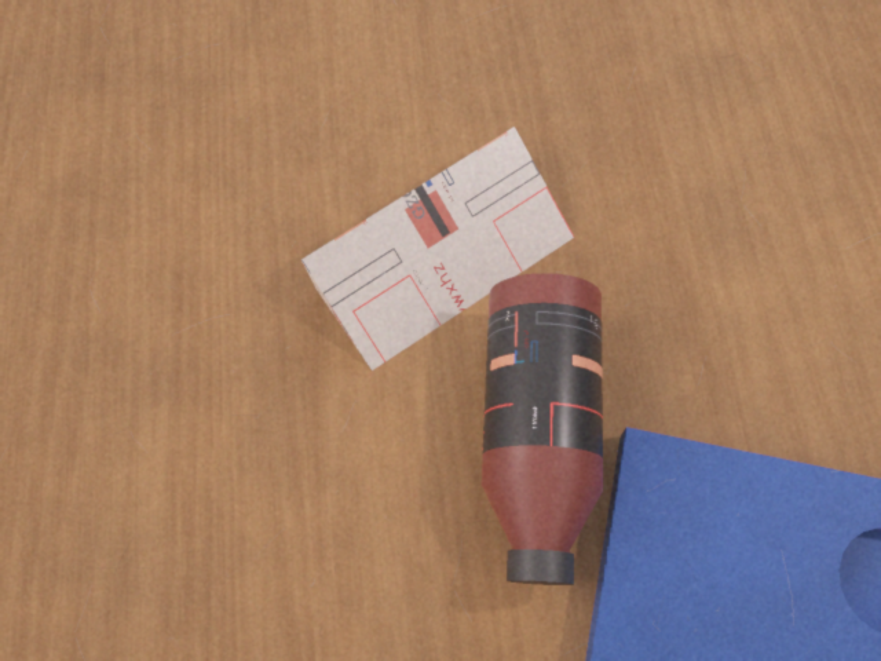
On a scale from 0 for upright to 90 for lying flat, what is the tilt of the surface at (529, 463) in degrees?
75
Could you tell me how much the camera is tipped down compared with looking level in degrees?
70
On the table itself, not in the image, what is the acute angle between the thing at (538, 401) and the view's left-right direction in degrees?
87
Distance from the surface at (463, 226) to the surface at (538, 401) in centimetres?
12
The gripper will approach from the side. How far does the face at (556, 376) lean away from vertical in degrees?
81
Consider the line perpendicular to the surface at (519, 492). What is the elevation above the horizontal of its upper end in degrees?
52
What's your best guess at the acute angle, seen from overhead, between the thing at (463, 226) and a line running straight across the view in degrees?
34
